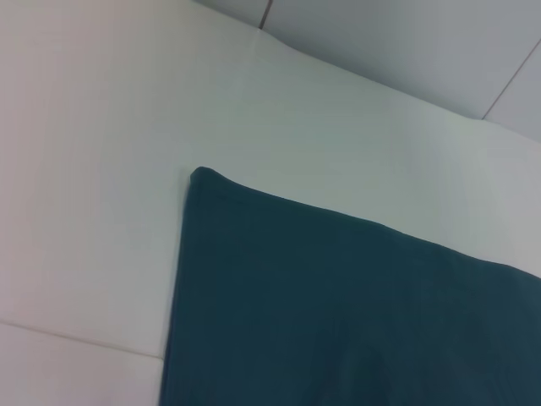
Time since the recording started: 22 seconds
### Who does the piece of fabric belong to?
I can't tell from the photo who owns it.

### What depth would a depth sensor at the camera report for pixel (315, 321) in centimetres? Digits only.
35.4

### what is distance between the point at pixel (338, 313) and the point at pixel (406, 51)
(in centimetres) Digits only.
51.4

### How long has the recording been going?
22 seconds

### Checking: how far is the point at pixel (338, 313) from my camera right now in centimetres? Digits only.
36.9

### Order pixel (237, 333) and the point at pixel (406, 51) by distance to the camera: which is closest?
pixel (237, 333)

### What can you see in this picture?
A piece of plain dark teal fabric lies flat on a white surface, with pale panels separated by thin dark seams along the top.

